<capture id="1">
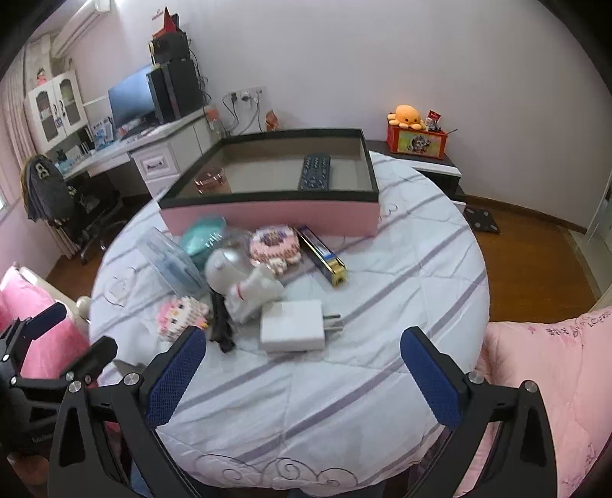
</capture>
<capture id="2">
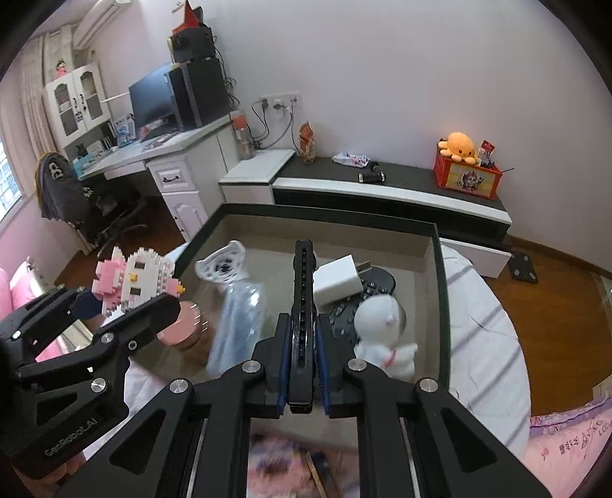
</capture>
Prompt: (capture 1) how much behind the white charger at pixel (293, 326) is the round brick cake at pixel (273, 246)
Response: Roughly 6.1 centimeters.

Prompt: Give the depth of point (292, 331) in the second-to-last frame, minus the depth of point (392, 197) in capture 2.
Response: -74.8 centimeters.

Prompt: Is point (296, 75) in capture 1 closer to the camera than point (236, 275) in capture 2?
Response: No.

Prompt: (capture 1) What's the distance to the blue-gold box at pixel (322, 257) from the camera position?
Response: Roughly 22.6 centimeters.

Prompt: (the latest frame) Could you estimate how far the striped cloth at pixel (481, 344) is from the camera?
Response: Roughly 18.5 centimeters.

